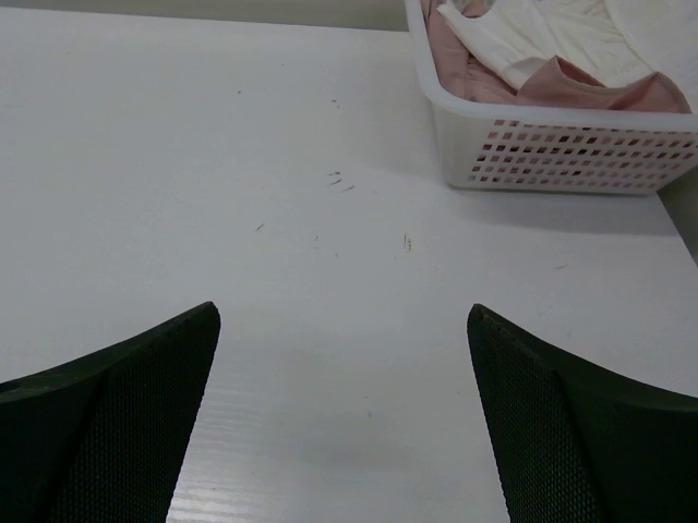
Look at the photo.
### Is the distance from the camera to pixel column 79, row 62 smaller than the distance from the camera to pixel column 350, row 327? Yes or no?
no

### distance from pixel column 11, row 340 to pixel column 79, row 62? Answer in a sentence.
The distance is about 0.354 m.

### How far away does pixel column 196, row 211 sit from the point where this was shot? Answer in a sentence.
It's roughly 0.347 m from the lens.

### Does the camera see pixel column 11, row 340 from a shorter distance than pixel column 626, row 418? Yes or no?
no

